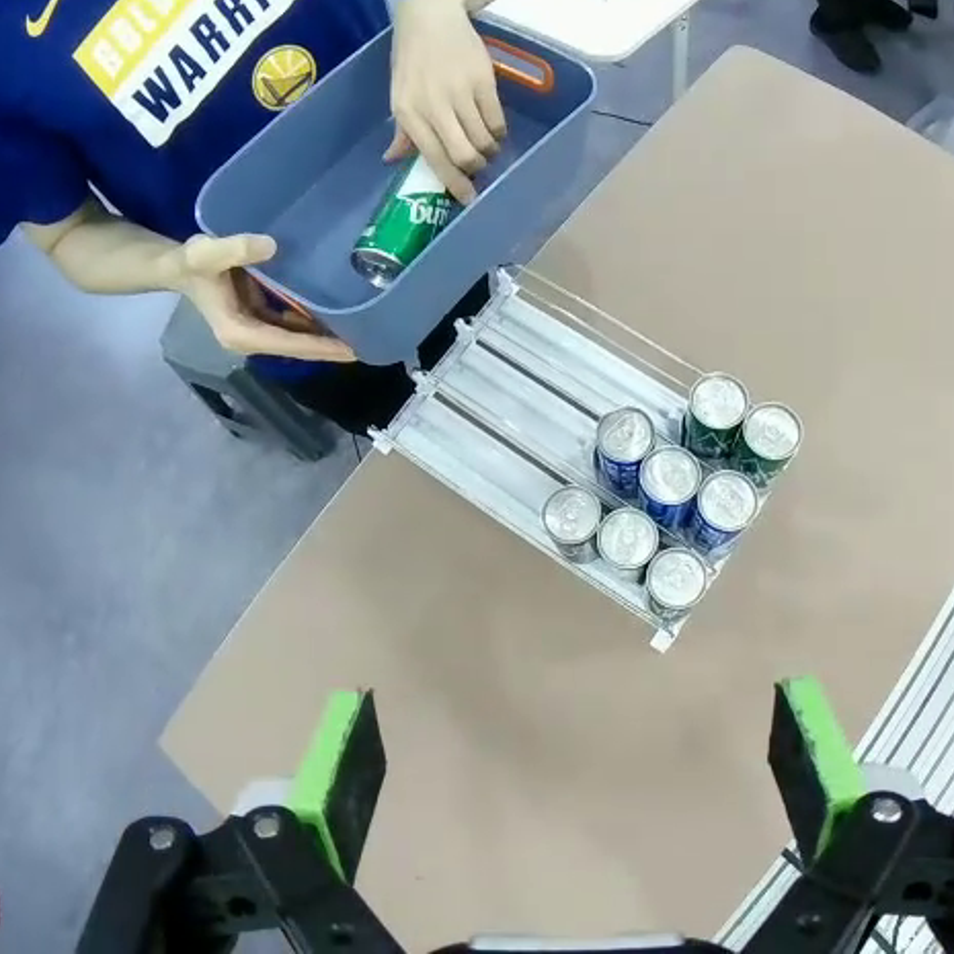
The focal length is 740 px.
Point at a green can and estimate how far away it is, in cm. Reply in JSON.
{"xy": [407, 216], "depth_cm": 50.6}
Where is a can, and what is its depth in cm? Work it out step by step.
Location: (671, 477)
Edge pixels: (639, 479), (695, 494)
Apparent span = sqrt((695 - 639)**2 + (494 - 479)**2) = 58 px
True span ~ 4.8 cm
Distance = focal length * true span / apparent span = 740 * 4.8 / 58 = 61.2 cm
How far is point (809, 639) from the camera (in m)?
0.702
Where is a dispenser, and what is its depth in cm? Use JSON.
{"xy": [515, 370], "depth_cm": 80.1}
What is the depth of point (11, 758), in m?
1.547
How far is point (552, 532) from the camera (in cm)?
62.7
